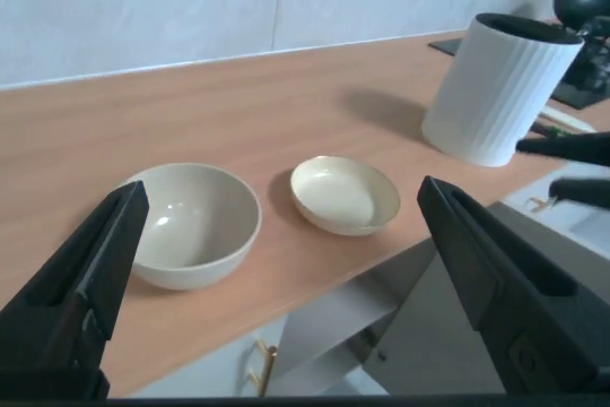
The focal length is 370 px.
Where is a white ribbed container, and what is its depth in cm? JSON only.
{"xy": [495, 92], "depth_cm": 48.1}
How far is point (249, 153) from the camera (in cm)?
52.3
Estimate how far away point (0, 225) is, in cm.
37.1
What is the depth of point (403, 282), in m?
0.733
